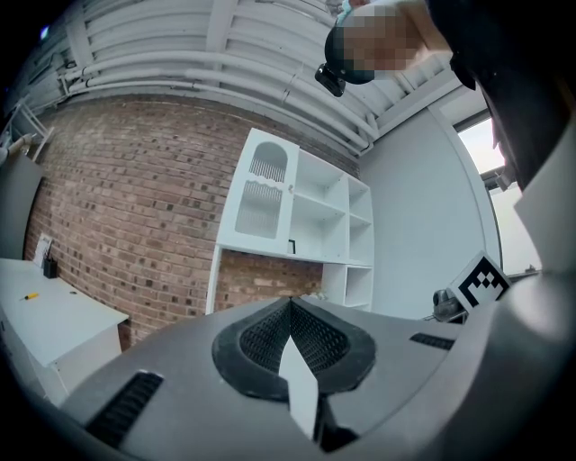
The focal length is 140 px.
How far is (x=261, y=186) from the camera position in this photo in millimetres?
611

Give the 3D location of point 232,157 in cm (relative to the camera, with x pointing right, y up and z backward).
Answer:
(-41.8, 53.8, -90.9)

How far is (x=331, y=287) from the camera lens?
2.674ft

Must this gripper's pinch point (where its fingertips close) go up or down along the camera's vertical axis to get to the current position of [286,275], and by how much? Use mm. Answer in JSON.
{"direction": "down", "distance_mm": 276}

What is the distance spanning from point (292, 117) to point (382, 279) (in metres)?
1.77

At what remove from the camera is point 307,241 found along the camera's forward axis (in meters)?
0.95

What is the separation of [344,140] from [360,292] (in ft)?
4.92

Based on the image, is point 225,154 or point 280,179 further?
point 225,154

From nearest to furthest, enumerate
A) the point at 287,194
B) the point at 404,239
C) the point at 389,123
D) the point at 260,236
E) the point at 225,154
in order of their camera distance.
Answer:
the point at 260,236, the point at 287,194, the point at 225,154, the point at 404,239, the point at 389,123

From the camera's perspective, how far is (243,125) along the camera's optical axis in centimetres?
99.7

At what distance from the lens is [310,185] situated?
106.2 cm

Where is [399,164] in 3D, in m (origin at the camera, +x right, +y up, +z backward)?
(1.149, 0.668, -1.097)

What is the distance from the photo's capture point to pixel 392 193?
1.15 meters

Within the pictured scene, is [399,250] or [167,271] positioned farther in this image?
[399,250]

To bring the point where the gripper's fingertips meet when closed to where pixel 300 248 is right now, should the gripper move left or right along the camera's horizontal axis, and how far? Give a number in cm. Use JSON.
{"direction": "right", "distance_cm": 7.3}

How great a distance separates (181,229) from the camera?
689 mm

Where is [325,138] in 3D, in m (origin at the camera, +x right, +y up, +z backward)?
(0.430, 1.051, -1.376)

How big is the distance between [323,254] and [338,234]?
190 millimetres

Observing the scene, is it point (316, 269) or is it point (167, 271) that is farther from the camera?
point (316, 269)

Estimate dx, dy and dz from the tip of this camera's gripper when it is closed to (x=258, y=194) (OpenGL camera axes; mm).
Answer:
(-143, 207, -490)

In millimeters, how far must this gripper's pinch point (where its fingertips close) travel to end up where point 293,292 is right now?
894

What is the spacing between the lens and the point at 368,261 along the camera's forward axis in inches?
35.19

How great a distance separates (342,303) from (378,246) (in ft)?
2.69

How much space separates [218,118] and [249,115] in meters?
0.30

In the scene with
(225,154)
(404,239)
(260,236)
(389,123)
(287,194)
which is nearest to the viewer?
(260,236)

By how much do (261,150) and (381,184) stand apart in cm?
132.7

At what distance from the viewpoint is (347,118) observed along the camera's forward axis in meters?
0.99
